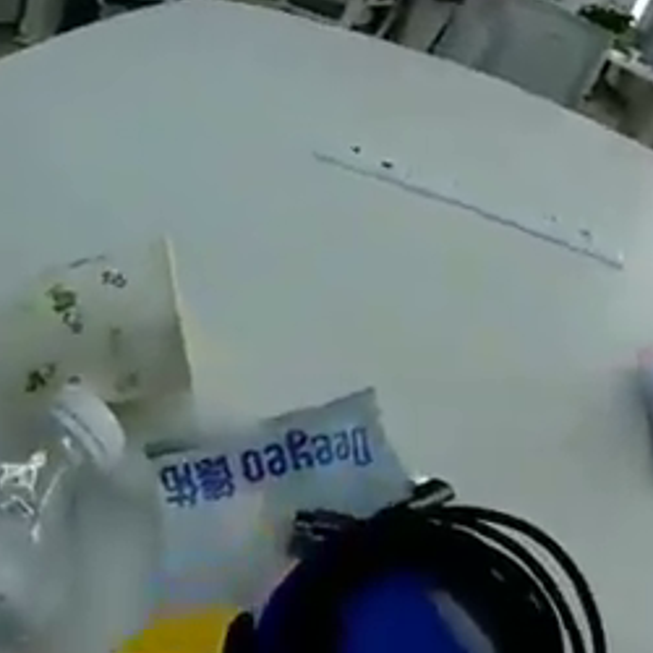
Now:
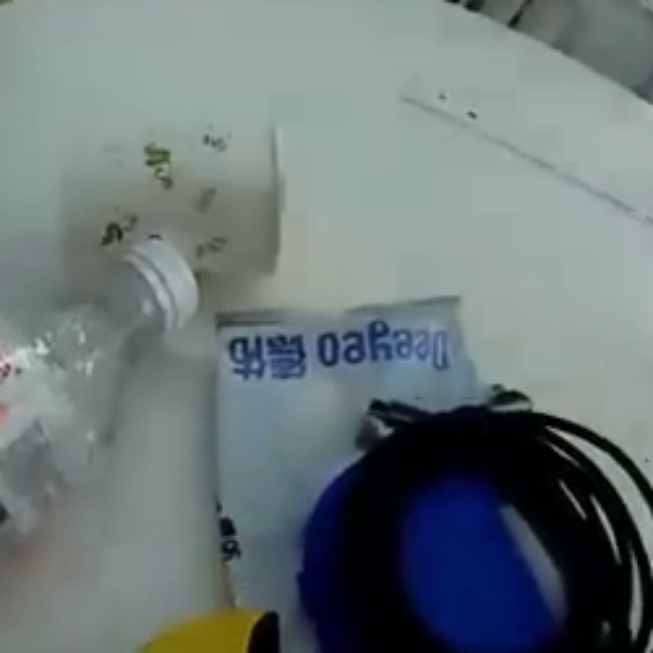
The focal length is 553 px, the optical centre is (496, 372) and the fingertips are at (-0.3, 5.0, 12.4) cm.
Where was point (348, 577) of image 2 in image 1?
out of view
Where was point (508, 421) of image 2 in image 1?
[432, 517]
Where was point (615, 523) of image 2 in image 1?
[544, 598]
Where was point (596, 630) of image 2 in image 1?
out of view
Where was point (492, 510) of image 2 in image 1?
[425, 599]
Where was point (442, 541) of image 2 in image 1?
[381, 636]
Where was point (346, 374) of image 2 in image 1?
[272, 486]
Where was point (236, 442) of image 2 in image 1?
[180, 566]
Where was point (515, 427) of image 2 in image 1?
[440, 521]
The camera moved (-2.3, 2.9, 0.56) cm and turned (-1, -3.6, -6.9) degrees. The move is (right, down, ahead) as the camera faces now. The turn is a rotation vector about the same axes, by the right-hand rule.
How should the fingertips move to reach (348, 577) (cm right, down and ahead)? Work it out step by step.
Same point in image 1: out of view, so can't triangulate
Depth by eye ≈ 14.1 cm
Right of the camera ≈ -4.1 cm
Down from the camera ≈ 5.6 cm
Offset = (right, down, depth) - fingertips = (-4.1, 5.6, 14.1) - (-0.3, 5.0, 12.4) = (-3.8, 0.6, 1.7) cm
Is that point where the fingertips would close? no
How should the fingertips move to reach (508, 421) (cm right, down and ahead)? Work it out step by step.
Same point in image 1: (432, 517)
Lens distortion: small
With the camera's turn undone = (432, 517) rotated by (1, 3.6, 6.9) degrees = (451, 499)
Disparity in y = 499 - 421 = 78 px
Pixels from centre = 499 - 372 = 127 px
Depth = (focal length * move down - pixels from centre * move ahead) / disparity = (553 * 2.9 - 127 * 0.56) / 78 = (1603.7 - 71.12) / 78 = 1532.58 / 78 = 19.6 cm
Right of the camera = (x - centre x) * depth / focal length = (508 - 496) * 19.6 / 553 = 0.4 cm
Down from the camera = (y - centre y) * depth / focal length = (421 - 372) * 19.6 / 553 = 1.7 cm
Offset = (right, down, depth) - fingertips = (0.4, 1.7, 19.6) - (-0.3, 5.0, 12.4) = (0.7, -3.3, 7.2) cm
Is that point where the fingertips would close? no
